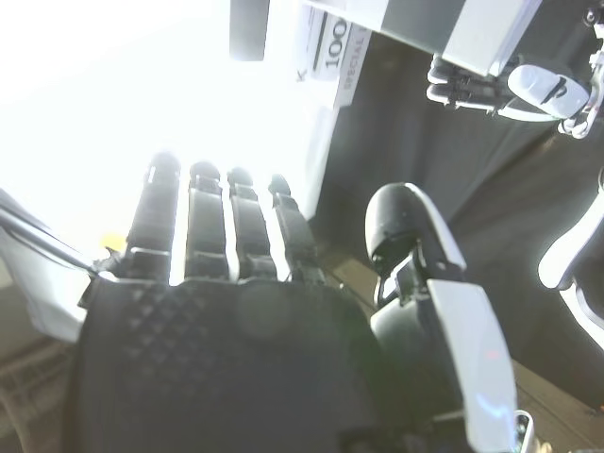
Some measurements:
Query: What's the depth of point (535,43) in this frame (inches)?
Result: 31.2 in
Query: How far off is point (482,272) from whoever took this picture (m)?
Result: 1.174 m
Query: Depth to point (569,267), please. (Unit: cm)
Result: 58.5 cm
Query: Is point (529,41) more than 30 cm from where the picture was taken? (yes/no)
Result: yes
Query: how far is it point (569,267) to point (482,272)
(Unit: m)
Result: 0.610 m
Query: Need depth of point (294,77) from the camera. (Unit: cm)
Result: 31.4 cm
